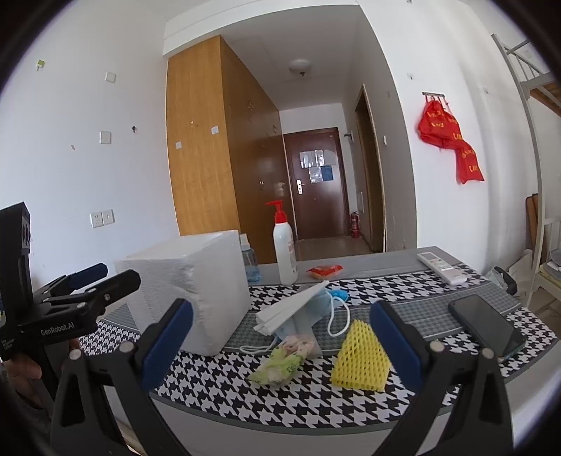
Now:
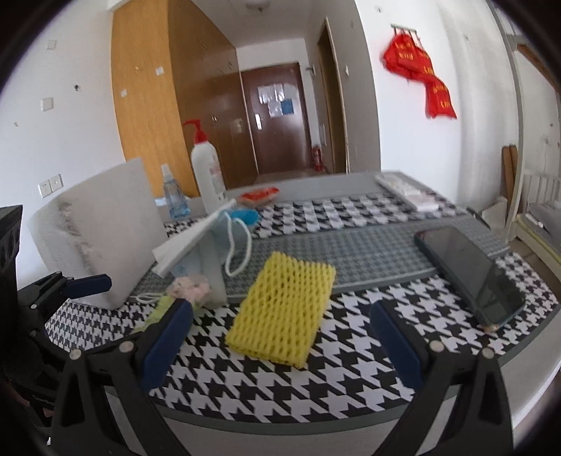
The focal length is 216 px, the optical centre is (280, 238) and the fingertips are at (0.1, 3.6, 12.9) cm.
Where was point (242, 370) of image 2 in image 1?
[342, 397]
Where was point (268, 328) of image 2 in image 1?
[360, 369]
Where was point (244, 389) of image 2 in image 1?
[345, 407]
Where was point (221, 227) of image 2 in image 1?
[316, 301]
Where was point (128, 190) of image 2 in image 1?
[229, 259]
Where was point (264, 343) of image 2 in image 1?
[359, 377]
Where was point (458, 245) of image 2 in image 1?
[480, 308]
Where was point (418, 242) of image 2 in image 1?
[451, 309]
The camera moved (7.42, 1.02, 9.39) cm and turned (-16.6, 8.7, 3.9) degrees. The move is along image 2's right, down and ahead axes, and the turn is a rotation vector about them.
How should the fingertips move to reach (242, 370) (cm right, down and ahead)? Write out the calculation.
In image 1: (342, 397)
Lens distortion: too large to triangulate
Depth by eye ≈ 13.8 cm
Right of the camera ≈ -2.9 cm
Down from the camera ≈ 9.9 cm
From the fingertips = (right, down, depth) − fingertips = (-2.9, 9.9, 13.8) − (0.1, 3.6, 12.9) = (-3.0, 6.3, 0.9) cm
Between the fingers? no
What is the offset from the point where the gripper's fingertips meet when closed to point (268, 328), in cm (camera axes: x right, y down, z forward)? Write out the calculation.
In image 1: (360, 369)
Lens distortion: too large to triangulate
Depth by eye ≈ 15.5 cm
Right of the camera ≈ -0.9 cm
Down from the camera ≈ 6.9 cm
From the fingertips = (right, down, depth) − fingertips = (-0.9, 6.9, 15.5) − (0.1, 3.6, 12.9) = (-1.0, 3.3, 2.6) cm
Between the fingers? no
